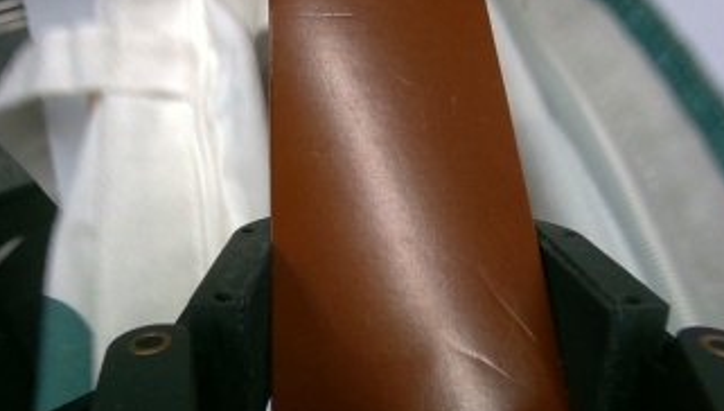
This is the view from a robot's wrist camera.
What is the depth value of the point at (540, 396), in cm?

8

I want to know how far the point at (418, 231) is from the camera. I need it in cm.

9

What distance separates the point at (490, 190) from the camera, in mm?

92

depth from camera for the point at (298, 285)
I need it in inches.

3

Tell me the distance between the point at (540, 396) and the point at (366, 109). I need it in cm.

6

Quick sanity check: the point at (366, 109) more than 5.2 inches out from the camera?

no

